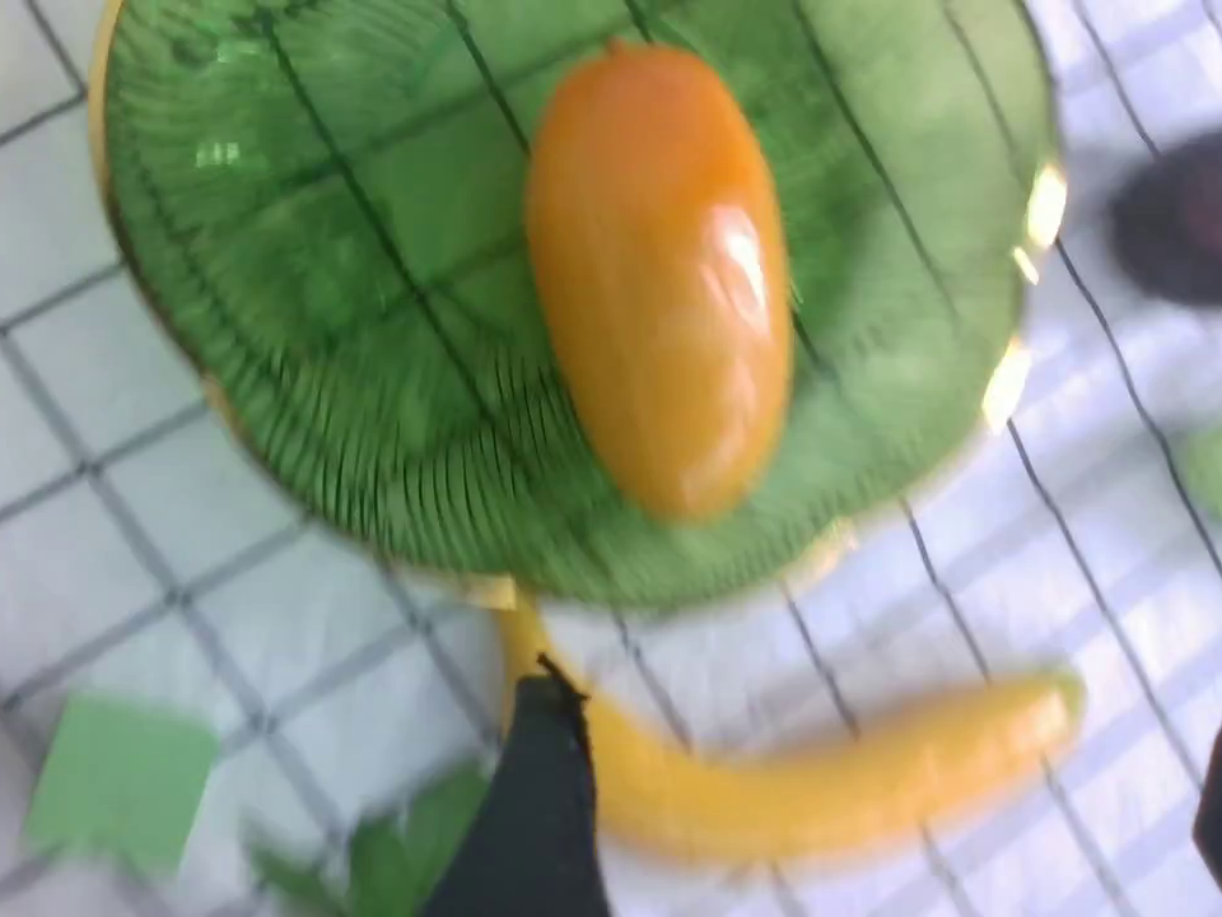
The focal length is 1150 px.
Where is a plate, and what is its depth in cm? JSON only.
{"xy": [316, 125], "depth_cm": 28.7}
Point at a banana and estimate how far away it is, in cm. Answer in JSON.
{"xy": [836, 800], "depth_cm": 31.5}
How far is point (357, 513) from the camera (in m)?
0.27
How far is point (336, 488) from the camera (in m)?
0.26
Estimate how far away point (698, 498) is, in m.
0.28
